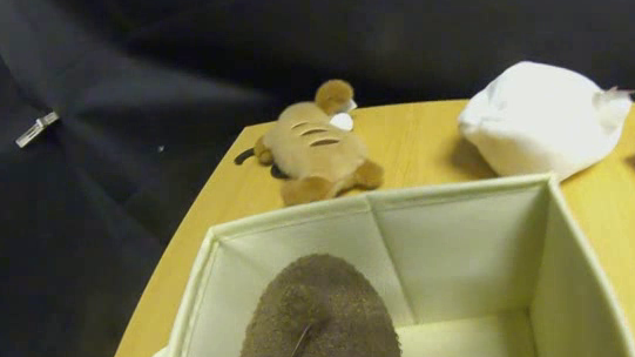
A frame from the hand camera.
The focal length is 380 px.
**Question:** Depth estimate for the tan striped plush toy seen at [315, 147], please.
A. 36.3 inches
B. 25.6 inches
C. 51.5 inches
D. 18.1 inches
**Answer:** D

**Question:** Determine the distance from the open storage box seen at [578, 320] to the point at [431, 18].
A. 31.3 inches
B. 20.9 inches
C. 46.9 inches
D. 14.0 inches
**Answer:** B

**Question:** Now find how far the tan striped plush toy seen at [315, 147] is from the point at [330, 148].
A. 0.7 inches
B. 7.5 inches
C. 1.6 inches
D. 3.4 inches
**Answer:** A

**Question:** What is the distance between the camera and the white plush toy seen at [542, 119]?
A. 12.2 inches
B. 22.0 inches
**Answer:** A

